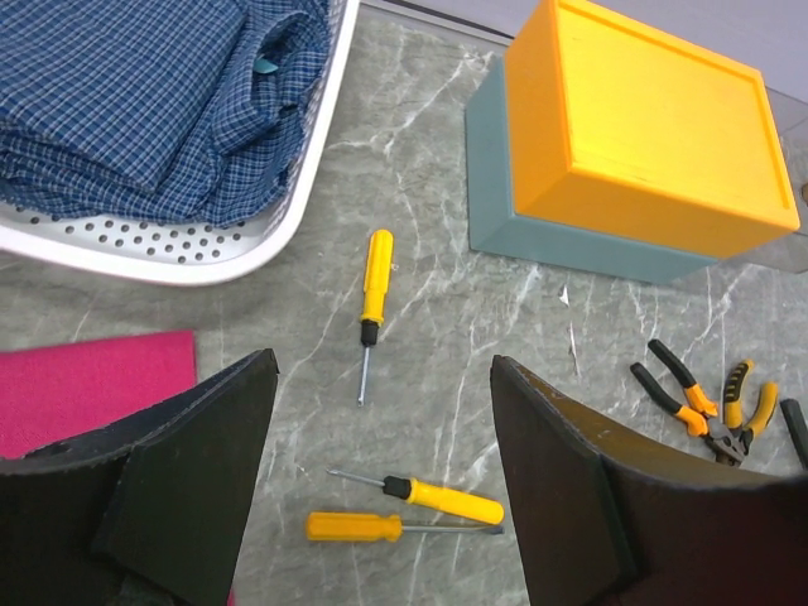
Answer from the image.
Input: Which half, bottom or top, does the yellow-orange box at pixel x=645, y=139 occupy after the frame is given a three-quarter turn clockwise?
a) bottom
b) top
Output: b) top
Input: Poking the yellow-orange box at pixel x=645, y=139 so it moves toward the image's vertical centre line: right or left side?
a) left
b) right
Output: b) right
